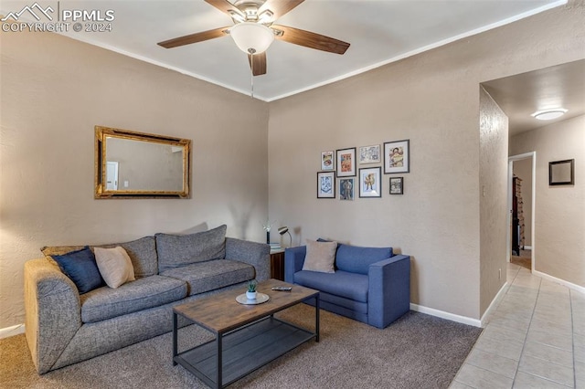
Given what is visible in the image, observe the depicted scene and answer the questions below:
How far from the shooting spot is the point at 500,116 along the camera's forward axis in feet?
12.4

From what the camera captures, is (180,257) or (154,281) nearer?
(154,281)

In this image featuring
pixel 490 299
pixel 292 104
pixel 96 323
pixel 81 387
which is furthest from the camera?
pixel 292 104

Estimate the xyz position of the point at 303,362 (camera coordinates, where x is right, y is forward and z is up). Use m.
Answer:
(0.09, 2.28, -1.29)

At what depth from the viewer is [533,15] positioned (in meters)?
2.61

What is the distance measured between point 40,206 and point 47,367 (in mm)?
1483

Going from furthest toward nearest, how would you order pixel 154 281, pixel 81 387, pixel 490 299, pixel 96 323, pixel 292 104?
1. pixel 292 104
2. pixel 490 299
3. pixel 154 281
4. pixel 96 323
5. pixel 81 387

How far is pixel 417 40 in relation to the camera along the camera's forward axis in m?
3.10

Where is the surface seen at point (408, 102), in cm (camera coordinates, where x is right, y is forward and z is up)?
(133, 344, 106)

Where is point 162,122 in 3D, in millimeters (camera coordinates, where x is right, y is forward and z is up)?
(-1634, 3744, 900)

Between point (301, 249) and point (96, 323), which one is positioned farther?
point (301, 249)

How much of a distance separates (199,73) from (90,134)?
1571mm

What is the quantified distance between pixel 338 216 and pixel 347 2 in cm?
250

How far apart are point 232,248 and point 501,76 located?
11.4 ft

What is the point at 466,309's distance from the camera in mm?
3021

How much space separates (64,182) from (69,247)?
65 cm

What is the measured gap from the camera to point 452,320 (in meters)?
3.08

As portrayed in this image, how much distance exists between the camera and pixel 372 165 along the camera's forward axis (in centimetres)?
376

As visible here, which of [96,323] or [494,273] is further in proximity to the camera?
[494,273]

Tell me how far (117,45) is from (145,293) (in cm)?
263

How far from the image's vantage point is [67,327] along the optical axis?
221cm

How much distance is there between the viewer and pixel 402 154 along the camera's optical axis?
11.4 feet

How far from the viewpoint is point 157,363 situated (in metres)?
2.27
